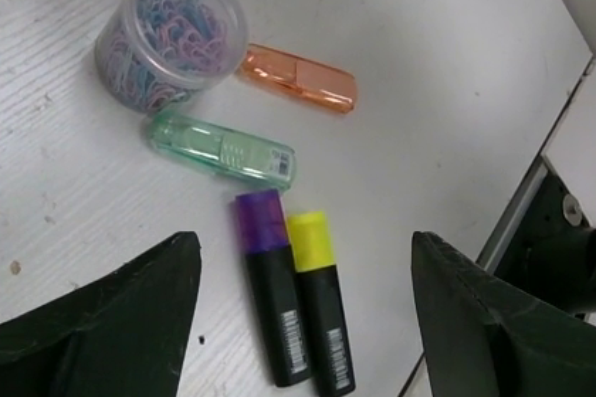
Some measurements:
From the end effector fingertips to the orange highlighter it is 8.4 inches.
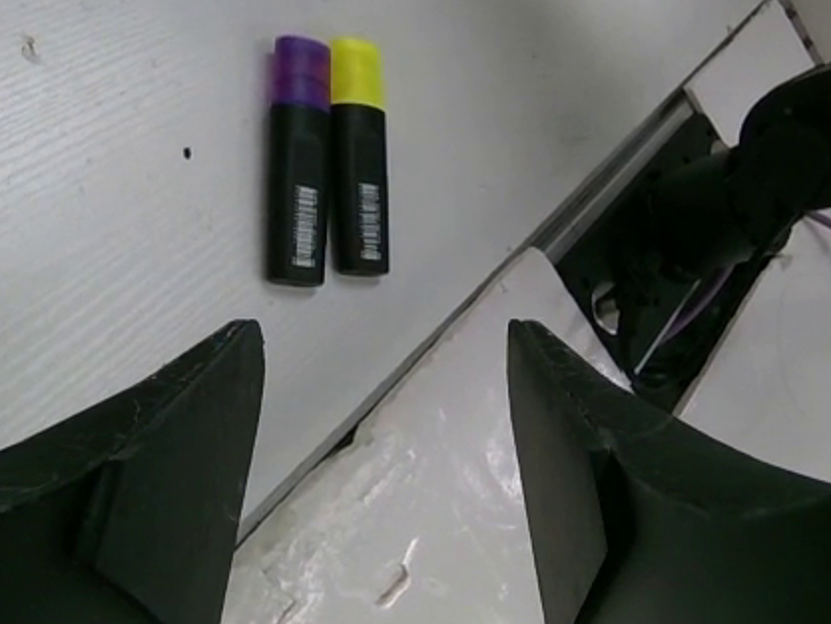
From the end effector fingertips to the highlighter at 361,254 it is 7.0 inches.
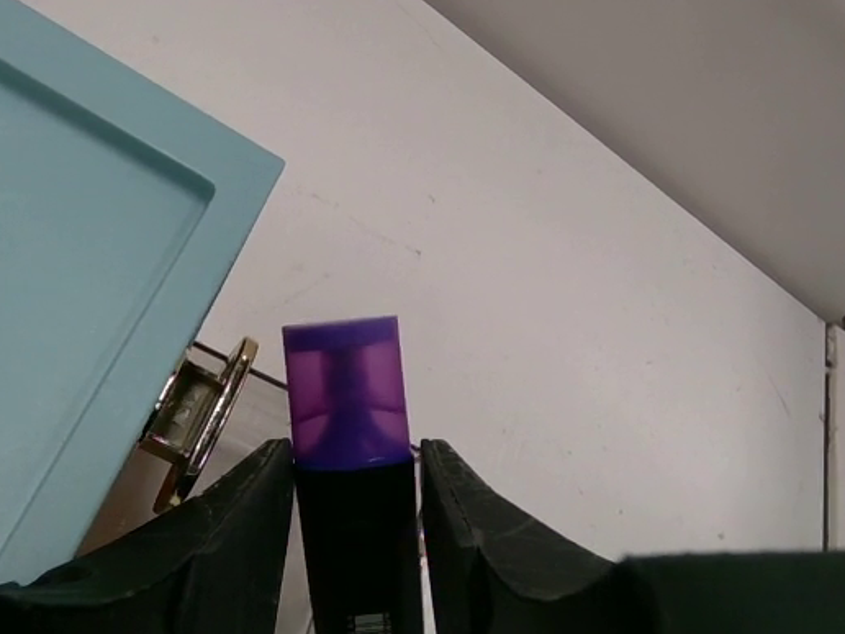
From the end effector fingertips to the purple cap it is 0.9 inches.
